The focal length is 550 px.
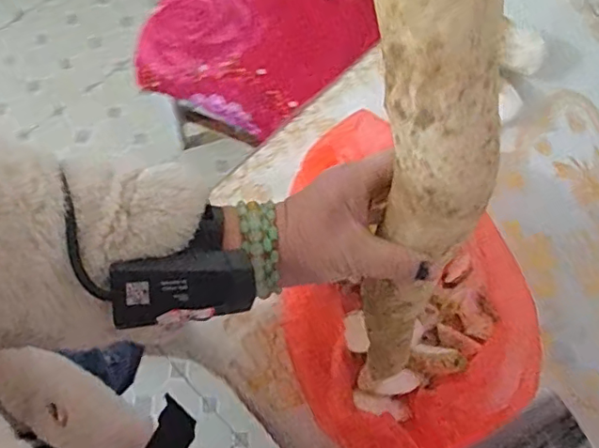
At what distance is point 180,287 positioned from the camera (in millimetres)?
272

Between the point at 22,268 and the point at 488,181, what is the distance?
242 millimetres

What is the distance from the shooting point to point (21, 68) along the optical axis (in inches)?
58.90

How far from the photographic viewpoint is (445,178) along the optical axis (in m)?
0.285

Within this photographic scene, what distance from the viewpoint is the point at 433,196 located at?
0.293 metres

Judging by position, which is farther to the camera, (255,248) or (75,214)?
(255,248)

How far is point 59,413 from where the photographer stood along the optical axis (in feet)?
1.146

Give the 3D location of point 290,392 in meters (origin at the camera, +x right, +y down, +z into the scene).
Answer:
(-0.009, 0.161, 0.536)

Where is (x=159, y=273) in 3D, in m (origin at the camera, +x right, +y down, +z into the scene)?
(-0.069, 0.024, 0.273)

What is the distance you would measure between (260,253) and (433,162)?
11.1 centimetres

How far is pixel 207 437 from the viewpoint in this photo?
4.018 ft

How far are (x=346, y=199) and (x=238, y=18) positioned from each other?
79.5 cm

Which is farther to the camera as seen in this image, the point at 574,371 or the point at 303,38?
the point at 303,38

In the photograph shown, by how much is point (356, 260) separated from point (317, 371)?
0.218 m

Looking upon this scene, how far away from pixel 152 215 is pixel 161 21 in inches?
33.07

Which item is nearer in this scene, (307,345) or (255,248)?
(255,248)

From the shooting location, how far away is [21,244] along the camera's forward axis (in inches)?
10.55

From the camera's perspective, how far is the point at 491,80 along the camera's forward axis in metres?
0.255

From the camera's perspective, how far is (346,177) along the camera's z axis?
0.332 m

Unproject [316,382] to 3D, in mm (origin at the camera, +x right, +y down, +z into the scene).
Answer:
(16, 142, 499)

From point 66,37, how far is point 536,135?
135.1 centimetres

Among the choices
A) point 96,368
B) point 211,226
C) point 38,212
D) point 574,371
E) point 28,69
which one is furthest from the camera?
point 28,69

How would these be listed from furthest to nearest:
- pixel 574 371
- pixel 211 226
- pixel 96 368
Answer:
pixel 574 371, pixel 96 368, pixel 211 226
